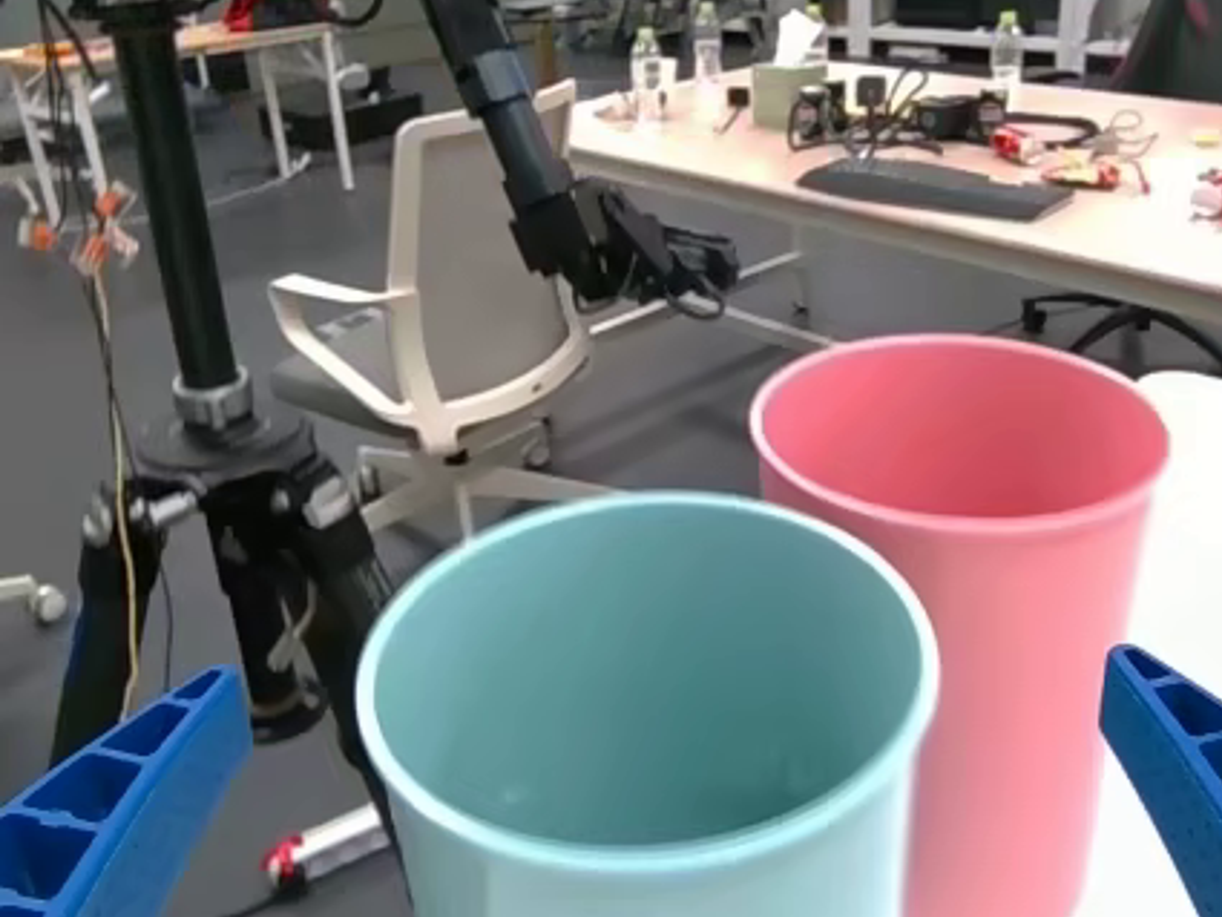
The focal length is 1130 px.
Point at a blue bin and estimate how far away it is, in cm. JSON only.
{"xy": [657, 858], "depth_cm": 25.6}
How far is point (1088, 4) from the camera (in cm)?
658.2
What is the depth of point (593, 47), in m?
7.837
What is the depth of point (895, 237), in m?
1.814
